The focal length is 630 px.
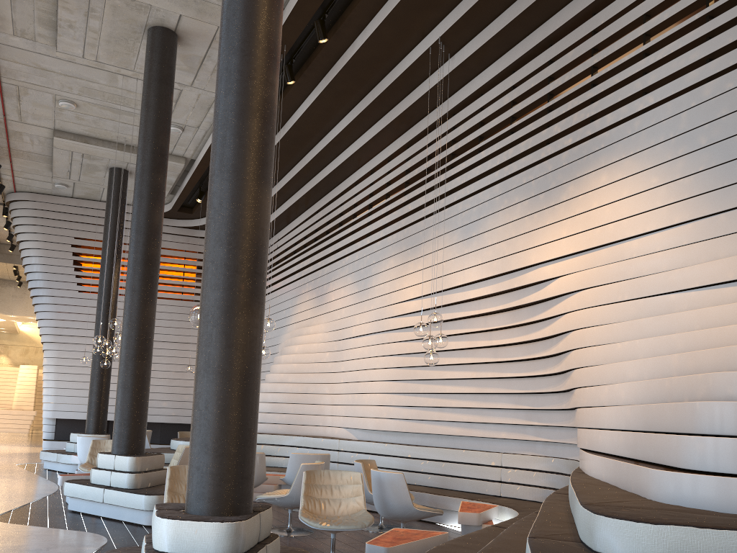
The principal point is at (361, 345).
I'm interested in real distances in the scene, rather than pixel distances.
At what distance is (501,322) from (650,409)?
329 cm

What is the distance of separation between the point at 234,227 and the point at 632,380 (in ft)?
10.5

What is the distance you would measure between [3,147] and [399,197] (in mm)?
8202

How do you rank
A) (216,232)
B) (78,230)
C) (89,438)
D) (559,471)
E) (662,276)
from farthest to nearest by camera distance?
(78,230), (89,438), (559,471), (662,276), (216,232)

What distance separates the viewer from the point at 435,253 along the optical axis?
8.15 metres

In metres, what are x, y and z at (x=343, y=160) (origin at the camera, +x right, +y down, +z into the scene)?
(-0.29, -3.01, 10.38)

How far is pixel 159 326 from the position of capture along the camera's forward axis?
1564 cm

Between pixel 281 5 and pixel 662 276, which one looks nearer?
pixel 281 5

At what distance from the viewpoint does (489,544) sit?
380 cm

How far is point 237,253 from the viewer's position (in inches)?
141

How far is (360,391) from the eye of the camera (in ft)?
31.9

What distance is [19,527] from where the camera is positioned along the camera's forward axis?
6.45 meters

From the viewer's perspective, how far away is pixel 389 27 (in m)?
7.36

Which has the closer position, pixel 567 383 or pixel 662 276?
pixel 662 276

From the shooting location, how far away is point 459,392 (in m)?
8.05

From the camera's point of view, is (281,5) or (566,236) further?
(566,236)

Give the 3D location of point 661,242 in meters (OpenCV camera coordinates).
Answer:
(2.42, -0.83, 5.11)

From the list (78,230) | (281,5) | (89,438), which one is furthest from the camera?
(78,230)

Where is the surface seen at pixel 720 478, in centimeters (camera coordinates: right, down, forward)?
(167, 62, 295)

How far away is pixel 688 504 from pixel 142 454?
20.0ft

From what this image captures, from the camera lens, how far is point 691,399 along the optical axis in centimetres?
384

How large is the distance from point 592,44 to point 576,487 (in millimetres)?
4420

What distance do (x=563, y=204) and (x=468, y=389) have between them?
270cm
